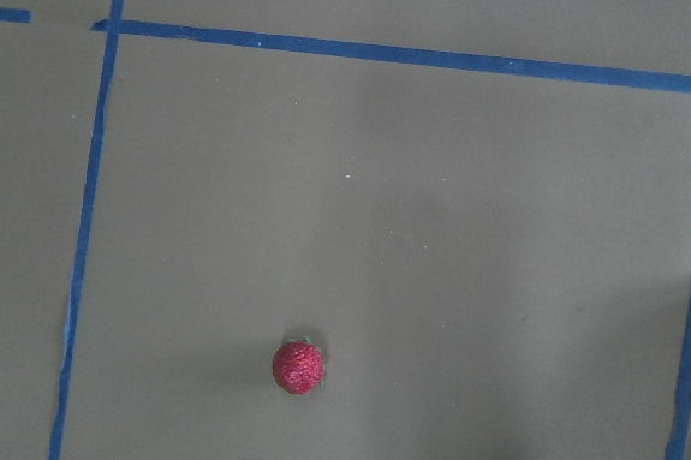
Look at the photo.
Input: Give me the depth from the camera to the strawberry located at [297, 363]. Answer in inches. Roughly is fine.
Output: Maybe 13in.
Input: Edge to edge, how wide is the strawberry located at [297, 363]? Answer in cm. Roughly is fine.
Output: 3cm or so.
